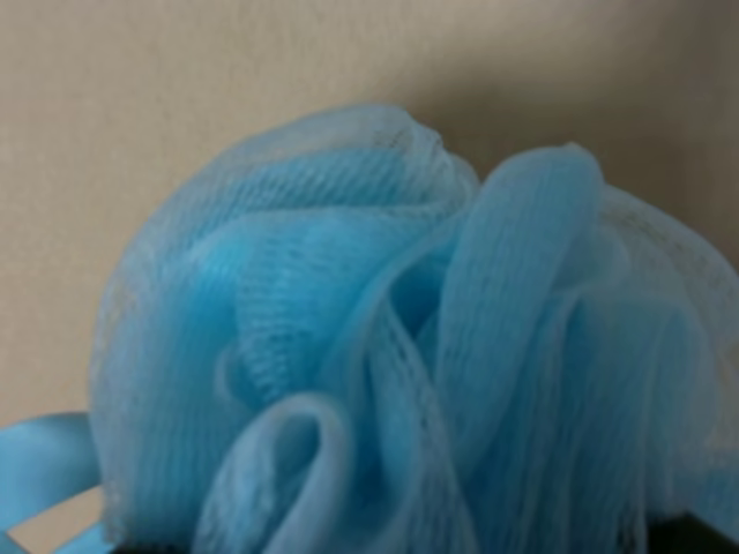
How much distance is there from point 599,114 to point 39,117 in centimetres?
15.0

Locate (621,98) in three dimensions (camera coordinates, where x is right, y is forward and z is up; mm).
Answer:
(67, 191, 49)

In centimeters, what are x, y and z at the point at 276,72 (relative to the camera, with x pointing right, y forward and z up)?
(-2.6, 18.7, 5.5)

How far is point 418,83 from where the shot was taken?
0.618 ft

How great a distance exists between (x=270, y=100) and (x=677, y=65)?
0.354ft

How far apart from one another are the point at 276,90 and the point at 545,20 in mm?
72

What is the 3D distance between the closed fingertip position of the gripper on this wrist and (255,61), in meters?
0.113

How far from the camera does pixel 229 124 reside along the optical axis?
19.0 centimetres

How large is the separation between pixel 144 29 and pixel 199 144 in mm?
31

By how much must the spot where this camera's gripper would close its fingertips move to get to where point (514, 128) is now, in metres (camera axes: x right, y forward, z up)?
(0.035, 0.070, 0.072)

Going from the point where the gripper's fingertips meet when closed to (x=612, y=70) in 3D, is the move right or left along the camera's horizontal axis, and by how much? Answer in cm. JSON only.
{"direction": "right", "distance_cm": 6.0}

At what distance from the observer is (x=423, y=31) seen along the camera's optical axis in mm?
184

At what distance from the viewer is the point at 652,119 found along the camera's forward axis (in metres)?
0.193

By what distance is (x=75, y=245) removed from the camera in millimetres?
199

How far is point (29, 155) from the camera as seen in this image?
0.191 metres

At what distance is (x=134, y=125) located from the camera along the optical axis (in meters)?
0.190

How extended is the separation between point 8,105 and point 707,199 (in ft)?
0.636

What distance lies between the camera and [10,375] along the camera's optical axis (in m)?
0.211

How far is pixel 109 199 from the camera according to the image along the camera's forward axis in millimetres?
195

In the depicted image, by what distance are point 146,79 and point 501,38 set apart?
9.4 cm

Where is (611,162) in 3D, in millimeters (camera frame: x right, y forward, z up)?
(66, 198, 33)
